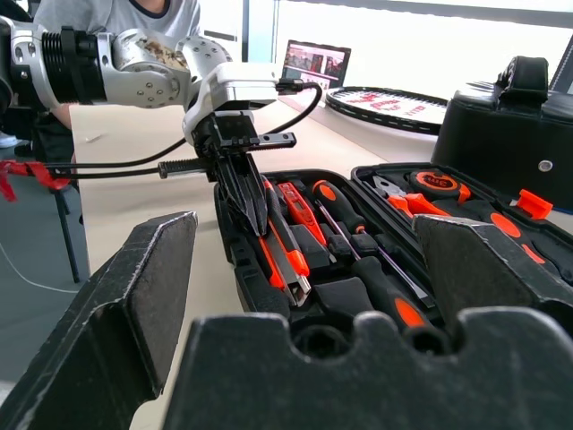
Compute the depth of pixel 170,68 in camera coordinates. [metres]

0.297 metres

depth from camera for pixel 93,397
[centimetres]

5.7 centimetres

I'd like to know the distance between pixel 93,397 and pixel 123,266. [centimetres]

2.2 centimetres

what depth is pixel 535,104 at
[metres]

0.368 metres

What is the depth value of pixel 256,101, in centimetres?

25.2 centimetres

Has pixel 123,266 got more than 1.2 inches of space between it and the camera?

Yes

